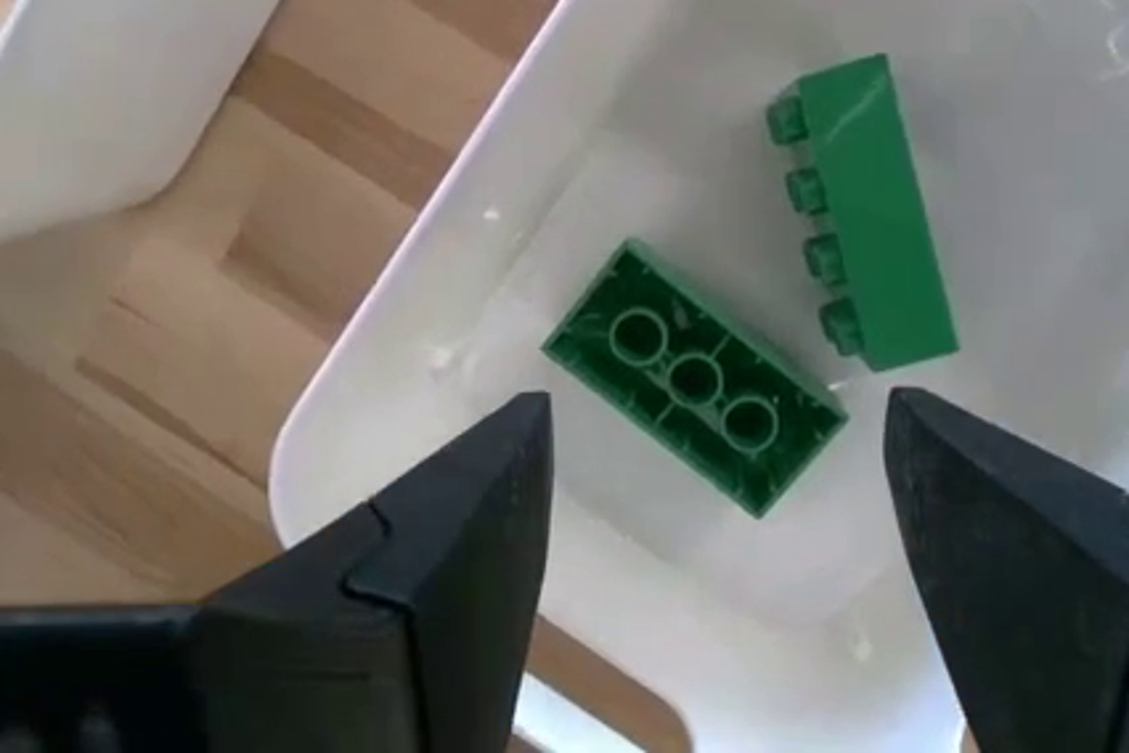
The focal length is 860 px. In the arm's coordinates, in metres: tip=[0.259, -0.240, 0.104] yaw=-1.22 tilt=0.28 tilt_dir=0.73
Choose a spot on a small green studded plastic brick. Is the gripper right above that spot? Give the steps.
Small green studded plastic brick: at (650, 346)
Where the gripper would land: (736, 319)
Offset right in the image ≈ -0.020 m
Offset up in the image ≈ -0.008 m
Image right, in the arm's axes = (cos(yaw), sin(yaw)) = (cos(-1.22), sin(-1.22)) = (0.344, -0.939)
Image up, in the arm's axes = (-sin(yaw), cos(yaw)) = (0.939, 0.344)
Move = offset right × image right + offset up × image up = -0.020 × (0.344, -0.939) + (-0.008) × (0.939, 0.344) = (-0.014, 0.016) m
Target = tip + move = (0.259, -0.240) + (-0.014, 0.016) = (0.245, -0.224) m
Distance to move = √((-0.014)² + 0.016²) = 0.021 m
Lined up (within 0.02 m)? 0.021 ≥ 0.02, so no
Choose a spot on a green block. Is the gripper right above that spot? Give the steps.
Green block: at (833, 117)
Where the gripper would land: (736, 319)
Offset right in the image ≈ 0.020 m
Offset up in the image ≈ 0.045 m
Image right, in the arm's axes = (cos(yaw), sin(yaw)) = (cos(-1.22), sin(-1.22)) = (0.344, -0.939)
Image up, in the arm's axes = (-sin(yaw), cos(yaw)) = (0.939, 0.344)
Move = offset right × image right + offset up × image up = 0.020 × (0.344, -0.939) + 0.045 × (0.939, 0.344) = (0.049, -0.003) m
Target = tip + move = (0.259, -0.240) + (0.049, -0.003) = (0.308, -0.243) m
Distance to move = √(0.049² + (-0.003)²) = 0.049 m
Lined up (within 0.02 m)? 0.049 ≥ 0.02, so no
